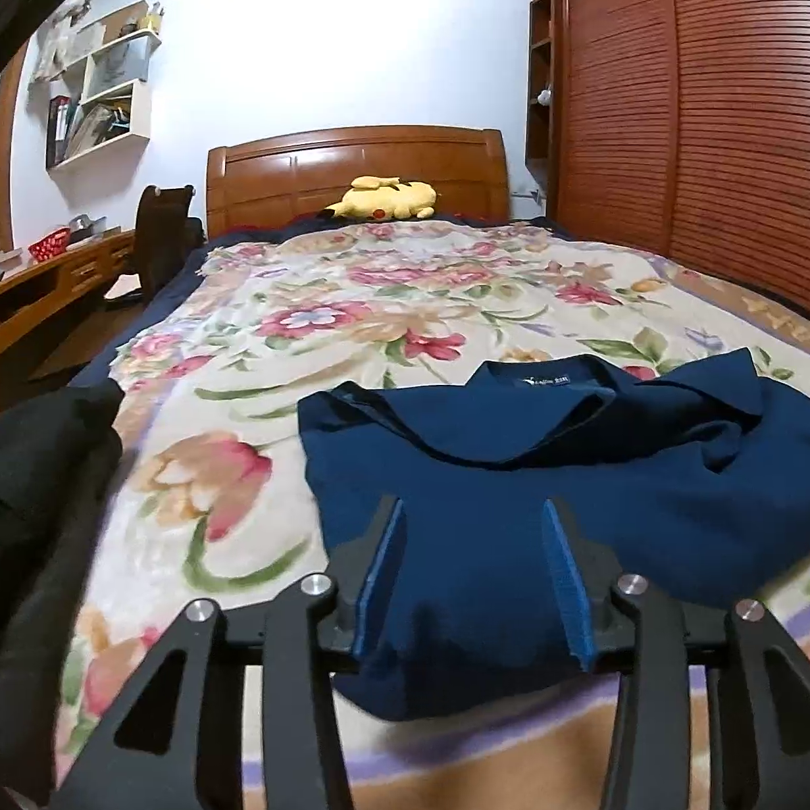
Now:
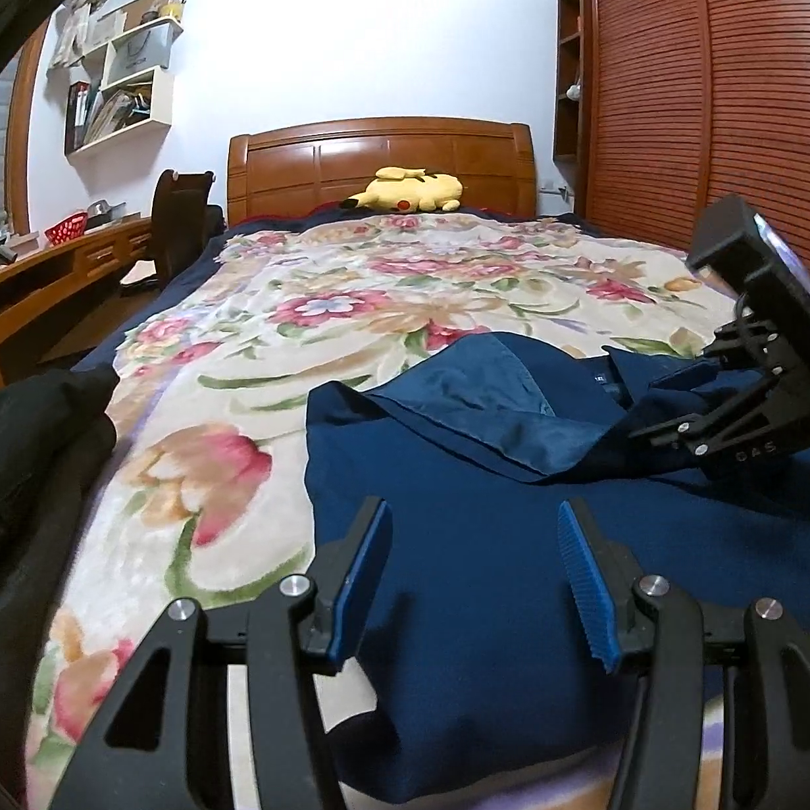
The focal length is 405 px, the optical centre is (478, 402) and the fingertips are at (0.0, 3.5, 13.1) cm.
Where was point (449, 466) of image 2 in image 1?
[433, 461]
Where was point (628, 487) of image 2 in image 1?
[590, 473]
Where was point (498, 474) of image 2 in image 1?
[473, 464]
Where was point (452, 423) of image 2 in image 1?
[434, 428]
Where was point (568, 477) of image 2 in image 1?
[534, 462]
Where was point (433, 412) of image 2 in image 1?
[416, 420]
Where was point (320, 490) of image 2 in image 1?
[322, 481]
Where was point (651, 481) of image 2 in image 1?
[610, 467]
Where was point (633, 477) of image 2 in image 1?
[594, 464]
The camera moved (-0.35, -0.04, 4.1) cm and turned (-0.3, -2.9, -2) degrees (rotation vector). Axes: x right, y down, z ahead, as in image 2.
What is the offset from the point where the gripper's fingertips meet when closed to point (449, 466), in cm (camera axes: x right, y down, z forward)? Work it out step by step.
In image 1: (433, 461)
Lens distortion: too large to triangulate
Depth ≈ 24.2 cm
Right of the camera = (x - centre x) * depth / focal length = (449 - 478) * 24.2 / 405 = -1.7 cm
Down from the camera = (y - centre y) * depth / focal length = (466 - 402) * 24.2 / 405 = 3.8 cm
From the fingertips = (right, down, depth) - fingertips = (-1.7, 3.8, 24.2) - (0.0, 3.5, 13.1) = (-1.7, 0.3, 11.1) cm
Is that point where the fingertips would close? no
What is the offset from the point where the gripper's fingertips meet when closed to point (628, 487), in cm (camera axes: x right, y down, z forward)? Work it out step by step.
In image 1: (590, 473)
Lens distortion: too large to triangulate
Depth ≈ 21.4 cm
Right of the camera ≈ 8.5 cm
Down from the camera ≈ 4.8 cm
From the fingertips = (right, down, depth) - fingertips = (8.5, 4.8, 21.4) - (0.0, 3.5, 13.1) = (8.5, 1.3, 8.3) cm
Is that point where the fingertips would close? no
